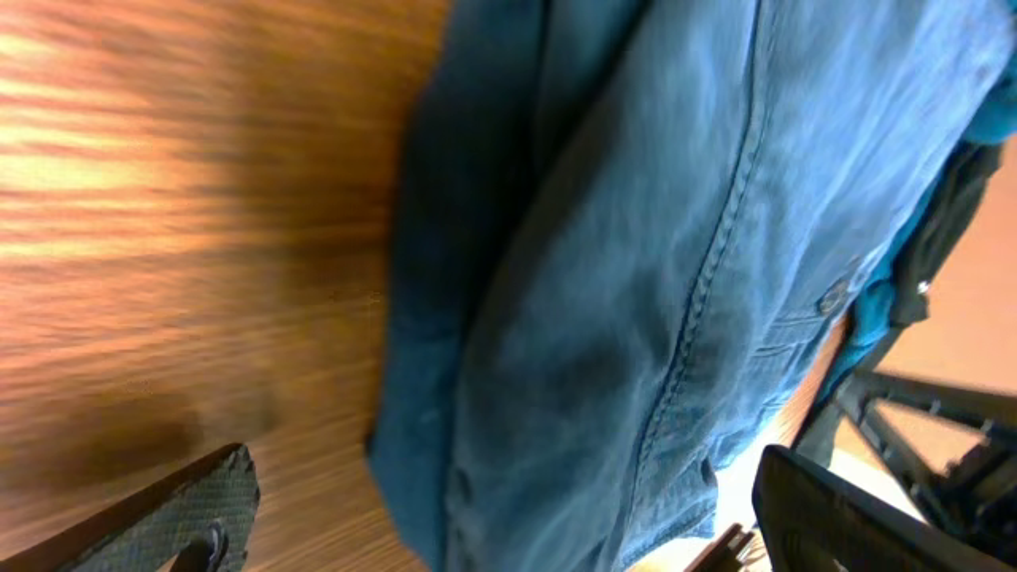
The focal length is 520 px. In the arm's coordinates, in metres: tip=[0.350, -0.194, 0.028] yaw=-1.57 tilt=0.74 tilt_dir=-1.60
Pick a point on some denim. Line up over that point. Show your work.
Denim: at (676, 153)
Where the gripper would land: (387, 368)
Error right in the picture ≈ 0.079 m
Error up in the picture ≈ 0.043 m
Picture right, in the arm's axes = (cos(yaw), sin(yaw)) = (cos(-1.57), sin(-1.57)) = (0.001, -1.000)
Picture up, in the arm's axes = (-sin(yaw), cos(yaw)) = (1.000, 0.001)
Move = error right × picture right + error up × picture up = 0.079 × (0.001, -1.000) + 0.043 × (1.000, 0.001) = (0.043, -0.079) m
New position = tip + move = (0.350, -0.194) + (0.043, -0.079) = (0.393, -0.273) m
Distance to move = √(0.043² + (-0.079)²) = 0.090 m
Already lined up (within 0.02 m)? 0.090 ≥ 0.02, so no
